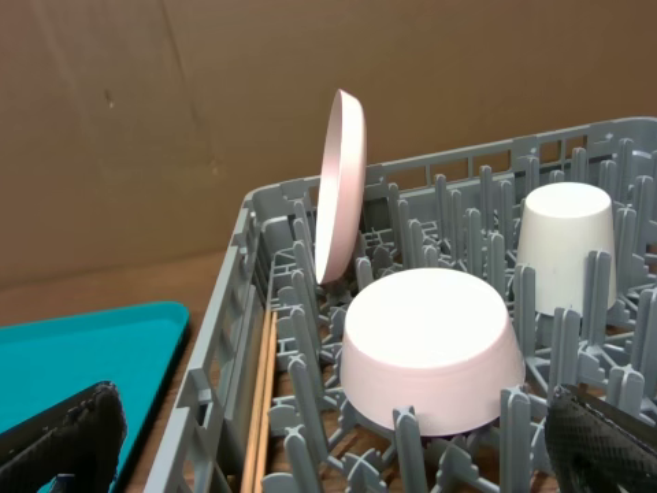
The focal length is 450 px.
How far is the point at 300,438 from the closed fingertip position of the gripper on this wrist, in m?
0.12

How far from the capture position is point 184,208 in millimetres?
620

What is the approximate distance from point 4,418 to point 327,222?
0.35 metres

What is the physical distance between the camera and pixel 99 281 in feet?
2.07

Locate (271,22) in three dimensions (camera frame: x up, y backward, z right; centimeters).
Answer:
(26.1, -51.6, -6.6)

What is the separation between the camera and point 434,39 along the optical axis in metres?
0.53

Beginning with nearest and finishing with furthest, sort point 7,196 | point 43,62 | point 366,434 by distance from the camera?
point 366,434 < point 43,62 < point 7,196

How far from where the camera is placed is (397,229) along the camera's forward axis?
1.742 feet

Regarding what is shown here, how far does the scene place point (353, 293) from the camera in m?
0.44

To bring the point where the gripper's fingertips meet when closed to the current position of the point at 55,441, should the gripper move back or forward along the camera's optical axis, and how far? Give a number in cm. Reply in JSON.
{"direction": "back", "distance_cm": 2.2}

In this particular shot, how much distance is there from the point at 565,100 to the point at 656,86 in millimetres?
114

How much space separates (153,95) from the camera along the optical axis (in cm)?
55.1

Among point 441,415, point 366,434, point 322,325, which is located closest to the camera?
point 441,415

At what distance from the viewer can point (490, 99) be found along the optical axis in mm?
559

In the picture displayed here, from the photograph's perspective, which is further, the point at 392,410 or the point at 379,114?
the point at 379,114

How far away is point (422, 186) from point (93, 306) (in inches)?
17.45

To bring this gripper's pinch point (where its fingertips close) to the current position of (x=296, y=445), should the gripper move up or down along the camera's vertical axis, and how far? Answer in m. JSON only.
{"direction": "down", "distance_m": 0.057}

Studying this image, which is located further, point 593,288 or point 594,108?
point 594,108

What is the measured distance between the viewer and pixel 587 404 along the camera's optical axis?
81 mm

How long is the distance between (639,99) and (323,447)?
0.58m

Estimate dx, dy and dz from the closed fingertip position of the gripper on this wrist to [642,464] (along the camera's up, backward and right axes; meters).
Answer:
(0.002, 0.029, 0.047)

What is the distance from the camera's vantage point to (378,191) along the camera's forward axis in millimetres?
539

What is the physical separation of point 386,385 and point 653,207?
0.41 metres

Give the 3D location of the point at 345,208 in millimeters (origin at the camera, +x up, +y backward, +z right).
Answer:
(29, -343, 13)

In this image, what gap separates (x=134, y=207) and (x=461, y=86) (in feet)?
1.52

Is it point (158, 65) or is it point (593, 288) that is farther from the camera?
point (158, 65)

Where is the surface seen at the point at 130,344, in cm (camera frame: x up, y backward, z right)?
(-10.3, -46.8, -20.8)
